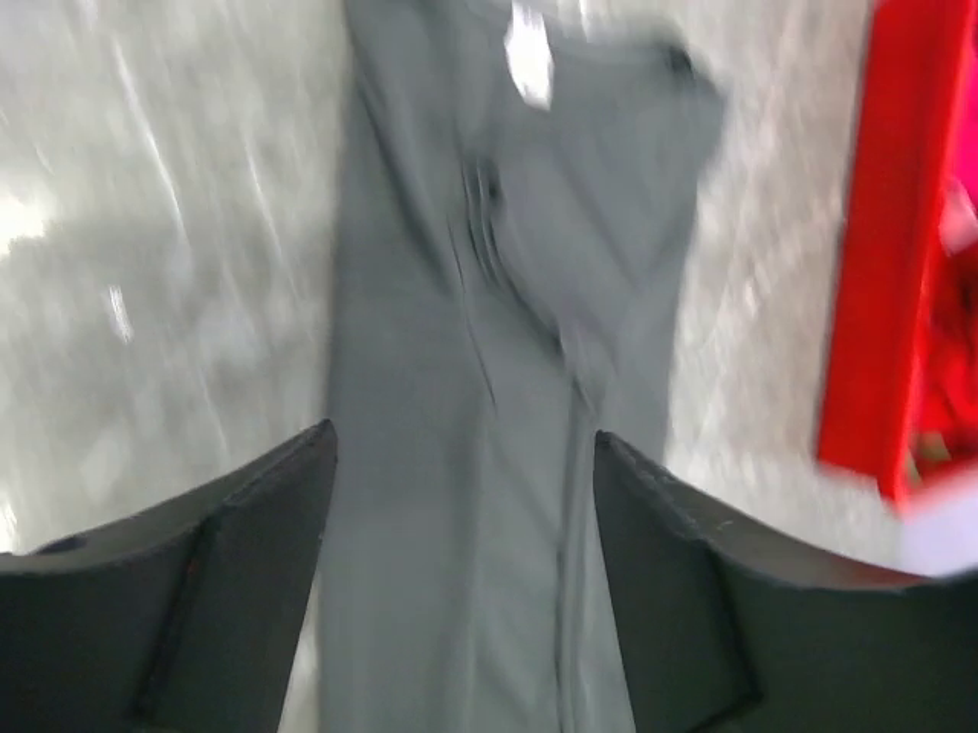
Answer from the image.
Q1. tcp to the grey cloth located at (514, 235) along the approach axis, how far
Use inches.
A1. about 6.9 in

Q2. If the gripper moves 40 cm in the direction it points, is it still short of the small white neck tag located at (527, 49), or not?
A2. no

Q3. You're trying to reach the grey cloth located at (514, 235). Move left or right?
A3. right

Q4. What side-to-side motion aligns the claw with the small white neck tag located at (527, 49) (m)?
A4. right: 0.024 m

